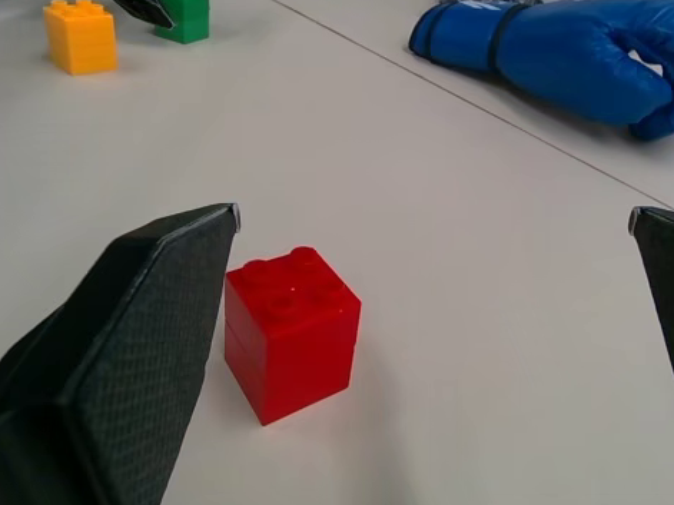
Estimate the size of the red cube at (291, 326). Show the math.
Physical size: about 4.8 cm
Edges: (260, 259), (324, 398)
Size in pixels = sqrt((324 - 260)^2 + (398 - 259)^2) = 153 px
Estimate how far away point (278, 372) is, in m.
0.158
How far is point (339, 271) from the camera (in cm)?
23.0
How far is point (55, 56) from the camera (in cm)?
36.1
